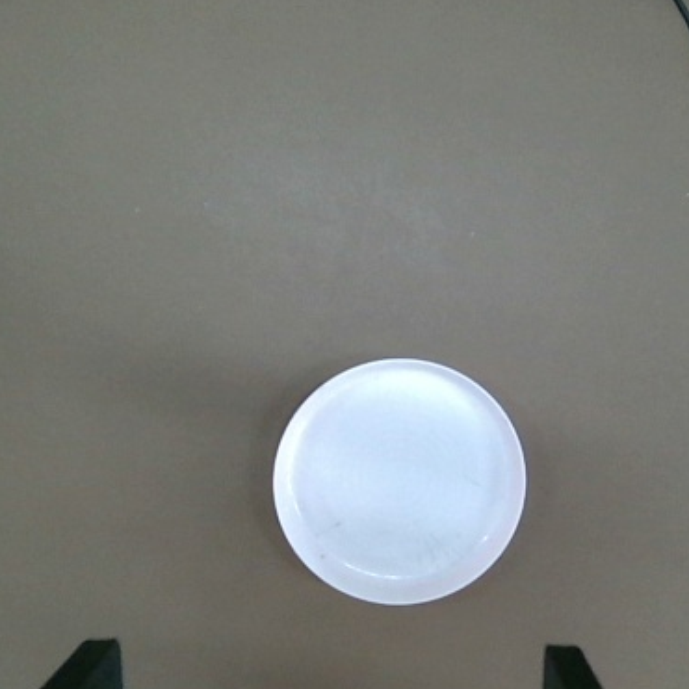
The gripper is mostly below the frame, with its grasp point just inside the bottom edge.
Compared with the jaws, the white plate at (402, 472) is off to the right.
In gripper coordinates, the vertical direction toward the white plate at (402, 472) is down.
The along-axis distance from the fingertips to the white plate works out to 374 mm.
